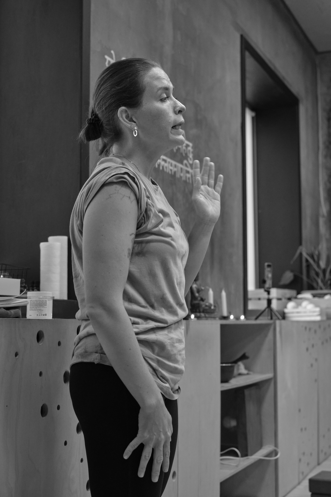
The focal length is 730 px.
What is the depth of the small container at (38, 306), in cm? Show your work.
Edge pixels: (40, 291), (40, 318)
Real size ≈ 7.3 cm
Size in pixels = 318 - 291 = 27 px
Depth = focal length * real size / size in pixels = 730 * 7.3 / 27 = 197.4 cm
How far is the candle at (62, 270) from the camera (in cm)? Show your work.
Edge pixels: (60, 235), (60, 298)
Real size ≈ 23.9 cm
Size in pixels = 298 - 235 = 63 px
Depth = focal length * real size / size in pixels = 730 * 23.9 / 63 = 276.9 cm
